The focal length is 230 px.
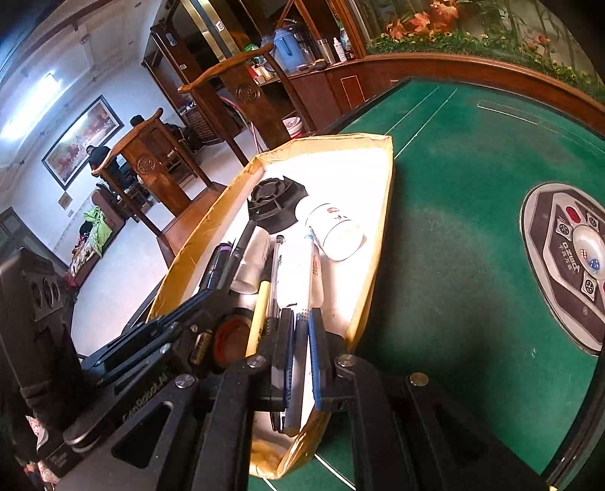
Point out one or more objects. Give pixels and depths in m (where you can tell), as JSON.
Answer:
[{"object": "white pen", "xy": [308, 280], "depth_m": 0.152}, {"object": "black round lid", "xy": [274, 204], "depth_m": 0.230}, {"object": "green felt table", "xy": [454, 189], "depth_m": 0.192}, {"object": "white bottle", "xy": [335, 230], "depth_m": 0.176}, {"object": "round control panel", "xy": [567, 261]}]

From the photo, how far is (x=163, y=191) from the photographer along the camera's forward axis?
0.96 metres

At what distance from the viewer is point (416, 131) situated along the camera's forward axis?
0.28m

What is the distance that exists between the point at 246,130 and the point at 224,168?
1195 mm

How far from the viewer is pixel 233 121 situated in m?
3.25

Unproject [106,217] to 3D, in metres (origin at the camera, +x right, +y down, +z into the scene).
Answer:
(-3.436, -0.647, 3.001)

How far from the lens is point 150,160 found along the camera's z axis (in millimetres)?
884

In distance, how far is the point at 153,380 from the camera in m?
0.08

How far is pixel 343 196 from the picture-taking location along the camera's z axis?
8.56 inches

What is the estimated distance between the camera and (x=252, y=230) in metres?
0.20

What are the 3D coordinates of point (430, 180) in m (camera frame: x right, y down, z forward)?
(0.137, -0.078, 0.211)

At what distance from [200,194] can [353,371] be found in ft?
3.96

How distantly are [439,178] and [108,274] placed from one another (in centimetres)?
372.0

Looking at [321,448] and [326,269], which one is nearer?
[321,448]

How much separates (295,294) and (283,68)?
1756 millimetres

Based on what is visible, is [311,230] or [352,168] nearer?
[311,230]

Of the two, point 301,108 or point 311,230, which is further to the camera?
point 301,108

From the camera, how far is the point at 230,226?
0.843 ft
